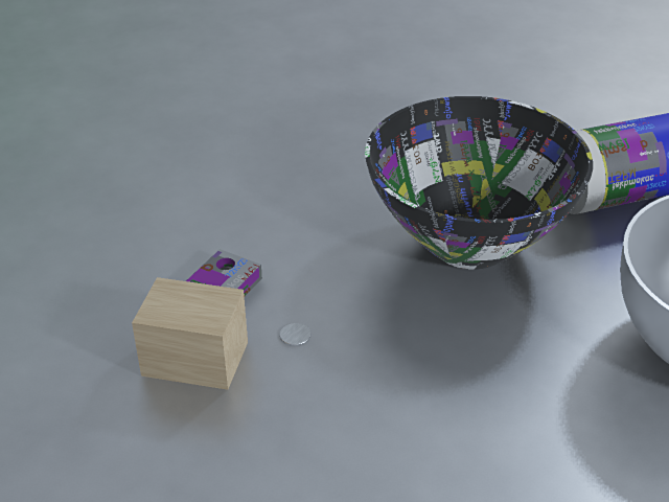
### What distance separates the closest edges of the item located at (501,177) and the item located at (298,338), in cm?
About 9.8 centimetres.

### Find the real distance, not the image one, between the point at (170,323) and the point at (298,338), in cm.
About 9.7 centimetres.

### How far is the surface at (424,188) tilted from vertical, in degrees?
About 38 deg.

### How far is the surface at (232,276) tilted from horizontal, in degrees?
About 0 deg.

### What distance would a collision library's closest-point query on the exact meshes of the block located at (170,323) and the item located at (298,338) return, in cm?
About 2.2 centimetres.

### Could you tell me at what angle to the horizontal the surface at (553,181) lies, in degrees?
About 58 deg.

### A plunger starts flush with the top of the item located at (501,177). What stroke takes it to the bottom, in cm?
About 7.7 centimetres.

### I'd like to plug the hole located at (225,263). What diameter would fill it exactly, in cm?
About 1.4 centimetres.

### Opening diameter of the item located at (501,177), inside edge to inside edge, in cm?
About 15.6 centimetres.

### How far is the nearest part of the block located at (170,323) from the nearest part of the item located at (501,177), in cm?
About 11.8 centimetres.

